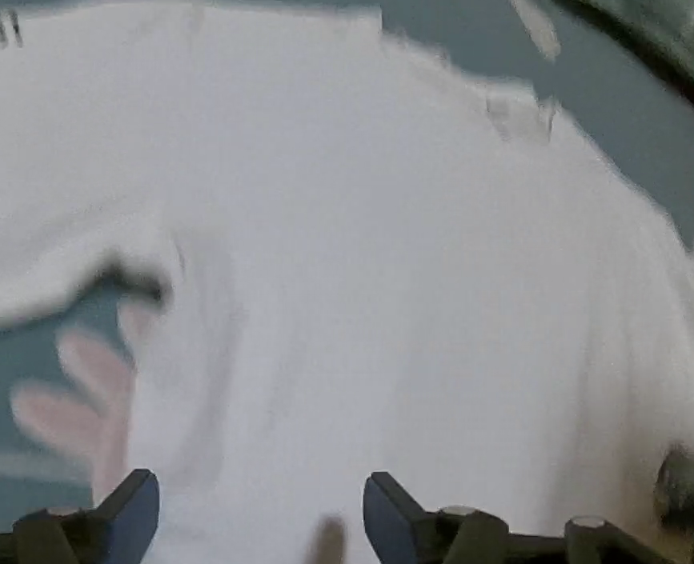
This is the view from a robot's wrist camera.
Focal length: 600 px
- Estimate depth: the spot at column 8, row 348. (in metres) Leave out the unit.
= 0.163
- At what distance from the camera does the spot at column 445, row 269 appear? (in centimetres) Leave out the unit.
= 28.9
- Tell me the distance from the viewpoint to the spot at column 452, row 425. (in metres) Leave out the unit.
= 0.242
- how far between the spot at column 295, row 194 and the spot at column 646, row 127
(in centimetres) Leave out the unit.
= 57.5
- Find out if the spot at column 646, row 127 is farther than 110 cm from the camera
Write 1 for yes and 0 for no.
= 0
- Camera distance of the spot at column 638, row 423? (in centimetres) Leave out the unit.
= 32.6
